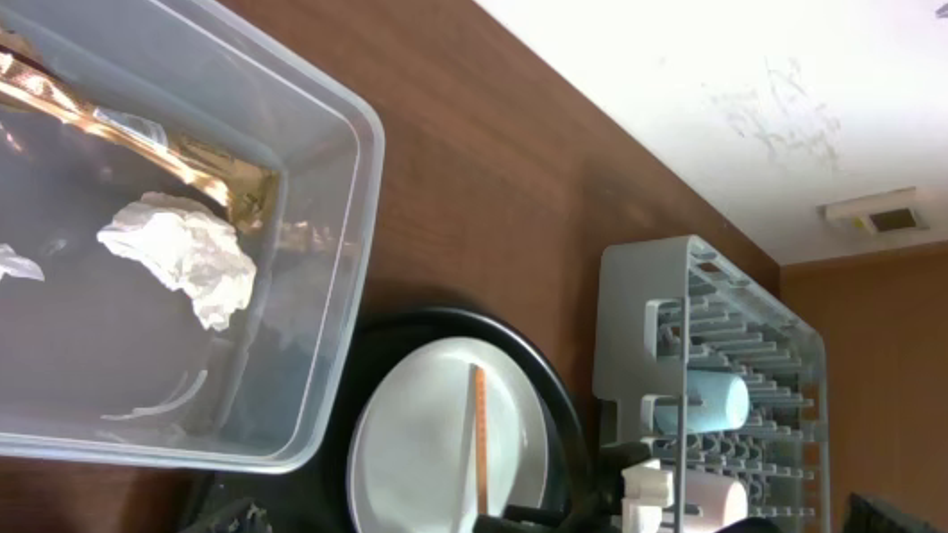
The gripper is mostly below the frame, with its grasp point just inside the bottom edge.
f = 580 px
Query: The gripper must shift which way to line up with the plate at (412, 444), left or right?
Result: Left
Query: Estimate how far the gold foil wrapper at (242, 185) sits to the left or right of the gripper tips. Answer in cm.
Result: 17.4 centimeters to the left
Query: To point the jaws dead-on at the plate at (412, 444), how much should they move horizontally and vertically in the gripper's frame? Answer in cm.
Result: 10.6 centimeters to the left; 19.3 centimeters down
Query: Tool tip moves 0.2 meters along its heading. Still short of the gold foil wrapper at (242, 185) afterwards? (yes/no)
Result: Yes
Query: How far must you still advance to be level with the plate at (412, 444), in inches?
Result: 10.5 inches
